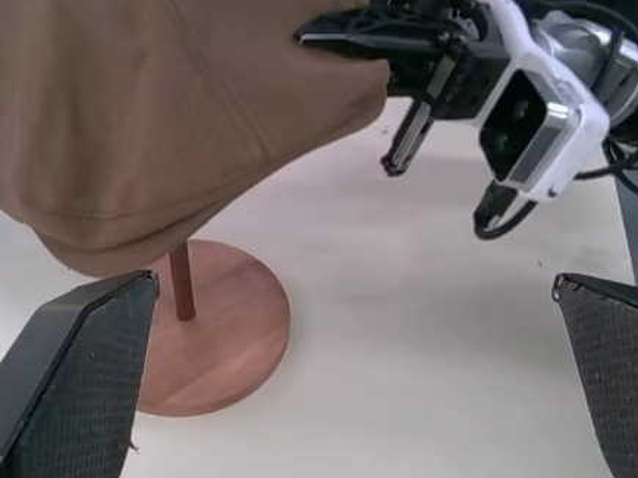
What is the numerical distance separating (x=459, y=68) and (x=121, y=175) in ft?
0.515

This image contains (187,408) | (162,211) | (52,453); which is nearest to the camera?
(52,453)

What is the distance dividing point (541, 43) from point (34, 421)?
0.301 metres

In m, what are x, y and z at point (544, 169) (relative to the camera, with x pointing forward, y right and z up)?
(0.247, 0.096, 0.030)

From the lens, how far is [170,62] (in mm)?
226

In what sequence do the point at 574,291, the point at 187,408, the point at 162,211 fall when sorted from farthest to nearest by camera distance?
the point at 187,408 > the point at 162,211 > the point at 574,291

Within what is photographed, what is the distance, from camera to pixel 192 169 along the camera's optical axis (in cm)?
23.1

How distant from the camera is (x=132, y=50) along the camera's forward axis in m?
0.225

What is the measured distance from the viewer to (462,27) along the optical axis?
271 millimetres

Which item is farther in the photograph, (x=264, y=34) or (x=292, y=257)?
(x=292, y=257)

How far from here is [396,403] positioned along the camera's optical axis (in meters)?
0.363

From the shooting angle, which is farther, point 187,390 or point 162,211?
point 187,390

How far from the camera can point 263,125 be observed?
234mm

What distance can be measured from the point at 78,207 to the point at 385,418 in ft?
0.728

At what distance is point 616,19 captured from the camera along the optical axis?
340 millimetres

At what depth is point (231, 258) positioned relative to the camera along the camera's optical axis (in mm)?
427

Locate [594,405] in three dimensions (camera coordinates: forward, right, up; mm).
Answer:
(93, 44, -27)

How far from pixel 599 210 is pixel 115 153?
17.58 inches

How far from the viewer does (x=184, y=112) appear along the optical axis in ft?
0.747

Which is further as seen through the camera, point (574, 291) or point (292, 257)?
point (292, 257)

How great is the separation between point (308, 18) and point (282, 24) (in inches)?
0.54

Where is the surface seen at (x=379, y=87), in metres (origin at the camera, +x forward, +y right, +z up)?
(0.250, 0.026, 0.065)

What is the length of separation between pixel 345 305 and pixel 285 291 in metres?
0.045
